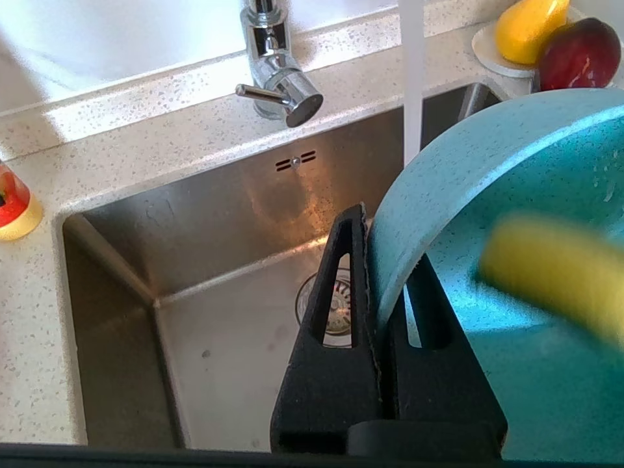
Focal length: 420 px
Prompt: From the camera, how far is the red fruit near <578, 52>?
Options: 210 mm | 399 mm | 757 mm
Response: 399 mm

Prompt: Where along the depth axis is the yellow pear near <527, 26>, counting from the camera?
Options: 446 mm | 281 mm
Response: 446 mm

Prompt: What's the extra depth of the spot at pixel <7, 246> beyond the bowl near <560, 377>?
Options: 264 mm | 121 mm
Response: 264 mm

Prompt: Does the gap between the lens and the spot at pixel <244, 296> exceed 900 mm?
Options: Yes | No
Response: No

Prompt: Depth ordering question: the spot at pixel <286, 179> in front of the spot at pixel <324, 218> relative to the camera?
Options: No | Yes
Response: Yes

